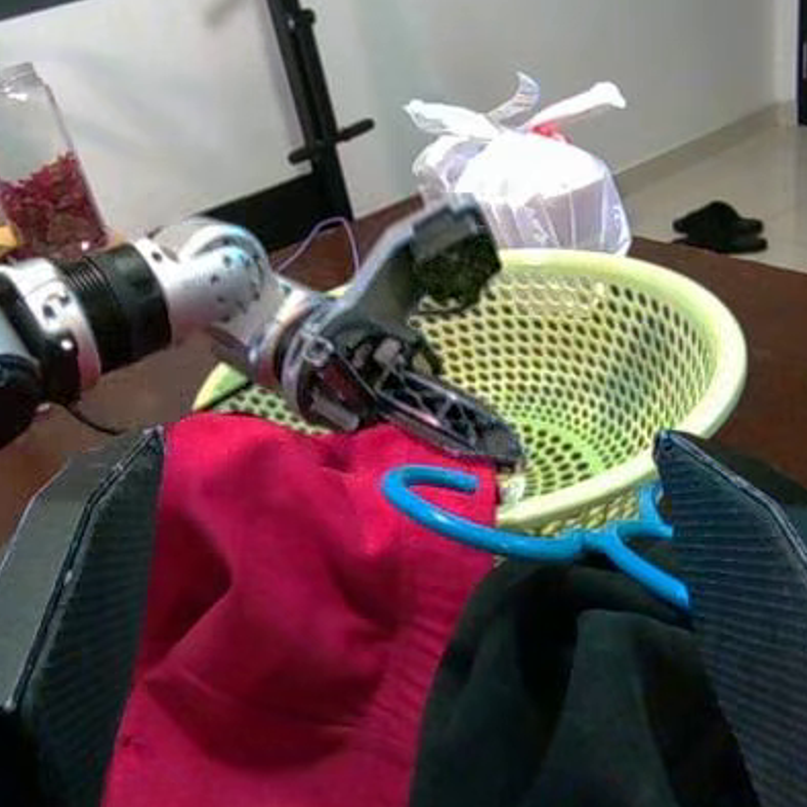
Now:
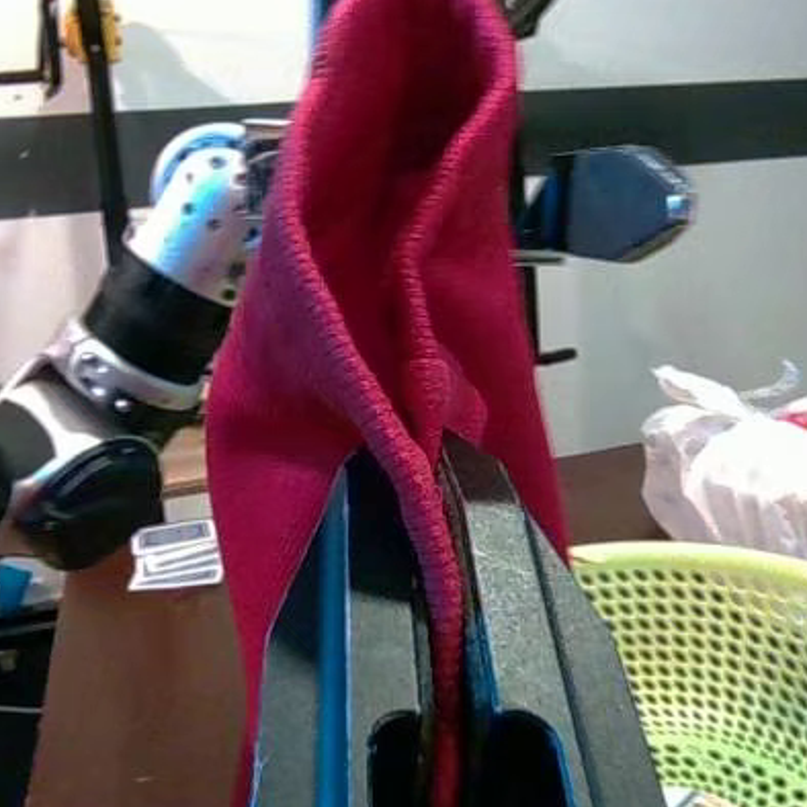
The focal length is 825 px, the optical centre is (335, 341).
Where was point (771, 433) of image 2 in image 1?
[517, 145]
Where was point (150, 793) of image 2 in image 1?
hidden
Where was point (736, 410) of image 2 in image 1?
[486, 132]
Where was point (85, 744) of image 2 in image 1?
out of view
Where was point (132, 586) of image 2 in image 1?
out of view
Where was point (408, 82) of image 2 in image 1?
moved
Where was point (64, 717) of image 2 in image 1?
out of view
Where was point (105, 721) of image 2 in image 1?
out of view
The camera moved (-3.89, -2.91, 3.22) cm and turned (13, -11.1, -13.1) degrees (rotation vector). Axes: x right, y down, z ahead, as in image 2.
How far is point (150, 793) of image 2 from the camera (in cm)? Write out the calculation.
Match in image 1: hidden, so can't triangulate
Depth by eye ≈ 48.6 cm
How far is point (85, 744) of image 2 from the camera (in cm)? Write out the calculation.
Match in image 1: out of view, so can't triangulate
Depth by eye ≈ 54.0 cm
